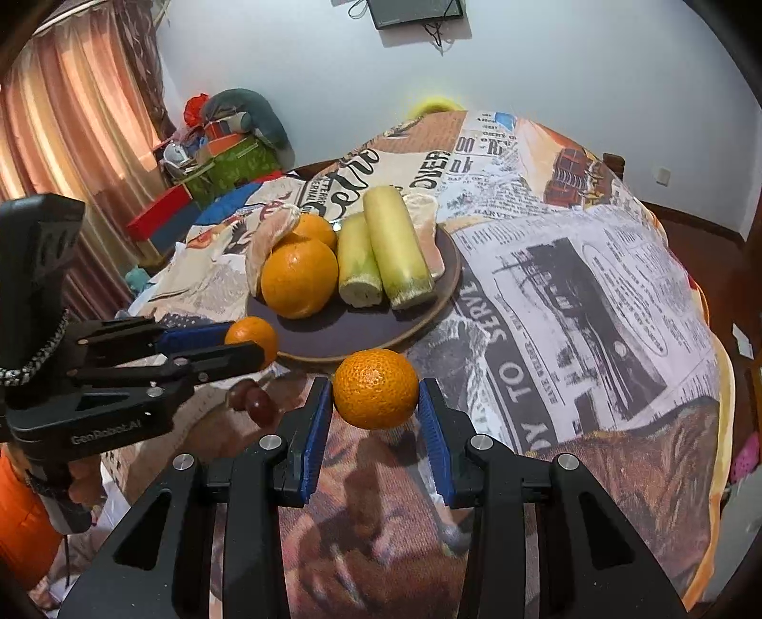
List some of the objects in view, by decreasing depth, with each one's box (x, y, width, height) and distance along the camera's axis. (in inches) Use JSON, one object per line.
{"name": "green box", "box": [209, 136, 72, 59], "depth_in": 54.8}
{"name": "red box", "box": [126, 184, 66, 57], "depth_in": 36.0}
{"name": "dark round plate", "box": [247, 227, 214, 136], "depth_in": 8.9}
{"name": "red grape", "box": [245, 387, 33, 40], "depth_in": 6.8}

